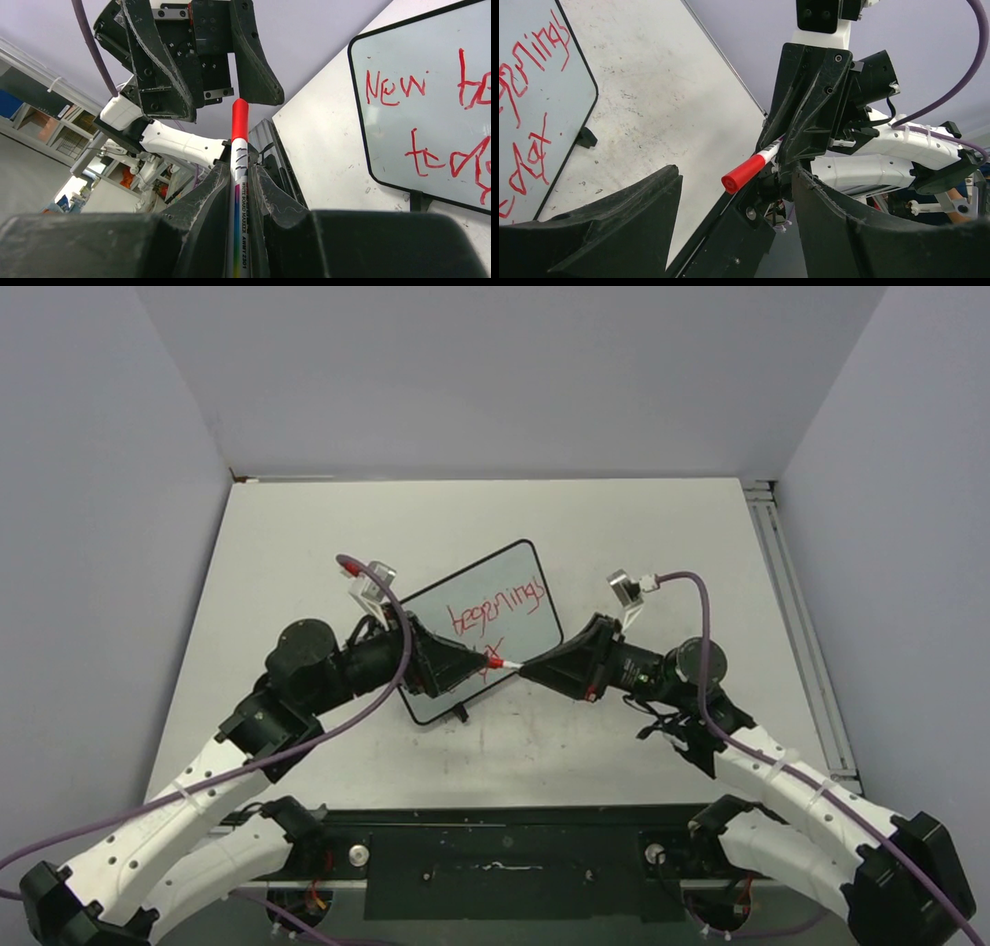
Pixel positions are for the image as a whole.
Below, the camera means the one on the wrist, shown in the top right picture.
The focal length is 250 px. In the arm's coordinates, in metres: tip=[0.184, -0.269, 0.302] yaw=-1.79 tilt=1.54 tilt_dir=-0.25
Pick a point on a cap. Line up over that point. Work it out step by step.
Cap: at (746, 173)
Going straight down, the gripper lands at: (734, 170)
Offset right in the image ~ 0.008 m
Offset up in the image ~ 0.002 m
Image right, in the arm's axes = (cos(yaw), sin(yaw)) = (cos(-1.79), sin(-1.79)) = (-0.217, -0.976)
Image up, in the arm's axes = (-sin(yaw), cos(yaw)) = (0.976, -0.217)
Move = offset right * image right + offset up * image up = 0.008 * (-0.217, -0.976) + 0.002 * (0.976, -0.217) = (0.000, -0.008) m
New position = tip + move = (0.184, -0.269) + (0.000, -0.008) = (0.184, -0.277) m
Distance to move = sqrt(0.000**2 + (-0.008)**2) = 0.008 m
Lined up before the move (within 0.02 m)? 0.008 < 0.02, so yes
